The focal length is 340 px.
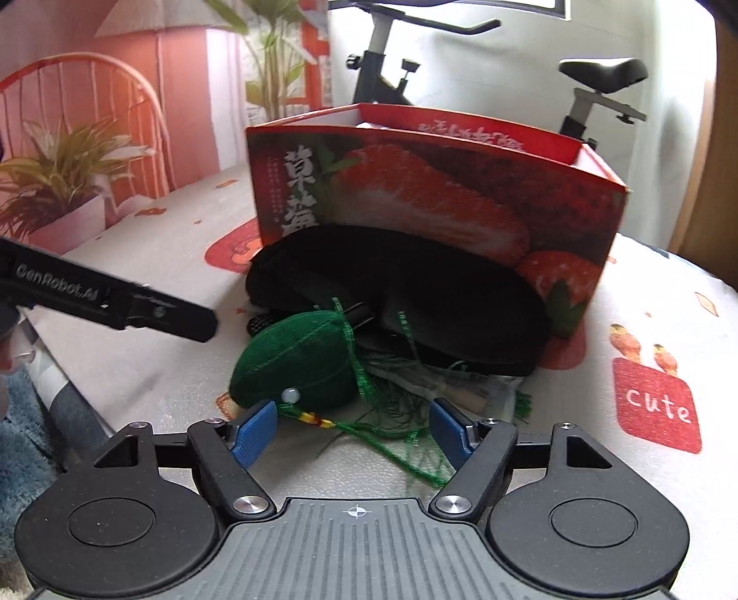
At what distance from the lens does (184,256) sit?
342 mm

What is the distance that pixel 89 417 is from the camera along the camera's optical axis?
0.184 metres

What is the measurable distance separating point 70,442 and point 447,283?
0.922 ft

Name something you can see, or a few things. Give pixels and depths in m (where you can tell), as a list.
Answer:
- black mask [415, 300]: 0.202 m
- green plush [295, 369]: 0.169 m
- table [646, 466]
- red box [438, 185]: 0.214 m
- small bead [289, 395]: 0.164 m

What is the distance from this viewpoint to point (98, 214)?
1.351ft

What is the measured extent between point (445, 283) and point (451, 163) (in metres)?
0.080

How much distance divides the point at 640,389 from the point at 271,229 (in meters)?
0.349

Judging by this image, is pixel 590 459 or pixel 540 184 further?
pixel 540 184

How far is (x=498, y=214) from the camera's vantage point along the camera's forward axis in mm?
206

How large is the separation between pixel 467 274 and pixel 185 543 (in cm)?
21.4

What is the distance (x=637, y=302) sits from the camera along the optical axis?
0.269 m

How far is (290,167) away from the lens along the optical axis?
0.263 metres

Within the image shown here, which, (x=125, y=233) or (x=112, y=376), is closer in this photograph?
(x=112, y=376)

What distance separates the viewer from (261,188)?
291 mm

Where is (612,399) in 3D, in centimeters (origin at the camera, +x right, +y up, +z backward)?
(18.1, -5.4, -18.5)

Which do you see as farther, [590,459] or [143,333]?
[143,333]

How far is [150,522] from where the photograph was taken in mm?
46

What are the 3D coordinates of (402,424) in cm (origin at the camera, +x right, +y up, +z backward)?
(2.7, -5.6, -18.3)
